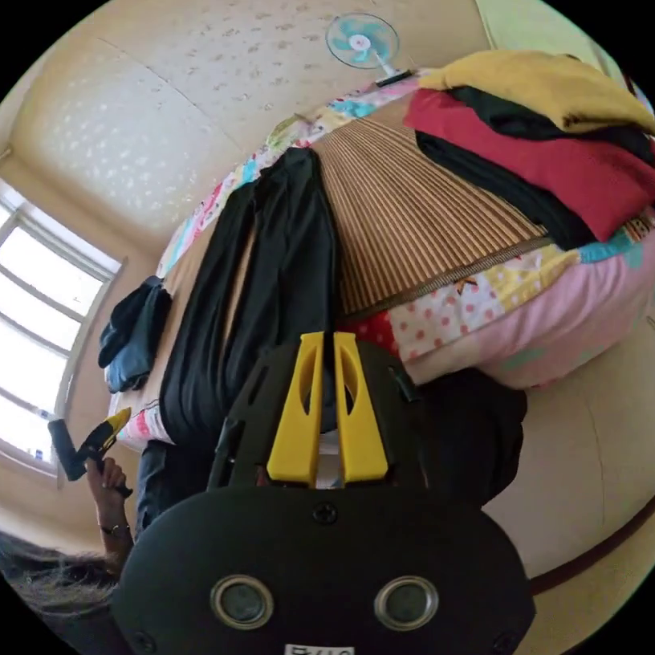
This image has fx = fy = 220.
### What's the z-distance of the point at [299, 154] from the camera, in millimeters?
Somewhere near 600 mm.

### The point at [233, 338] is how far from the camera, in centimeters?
36.1 cm.

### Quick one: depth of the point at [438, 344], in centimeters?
Approximately 19.6 cm.

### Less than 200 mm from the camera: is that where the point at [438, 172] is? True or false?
False.

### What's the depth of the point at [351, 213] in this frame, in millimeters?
349 mm or so.

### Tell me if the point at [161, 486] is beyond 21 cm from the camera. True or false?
True.

